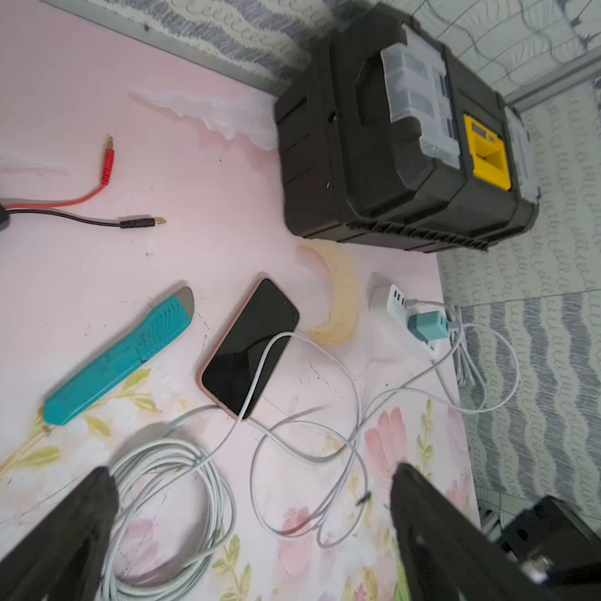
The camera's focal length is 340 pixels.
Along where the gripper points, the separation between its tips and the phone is 28.2 centimetres.
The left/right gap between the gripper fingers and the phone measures 1.7 centimetres right.
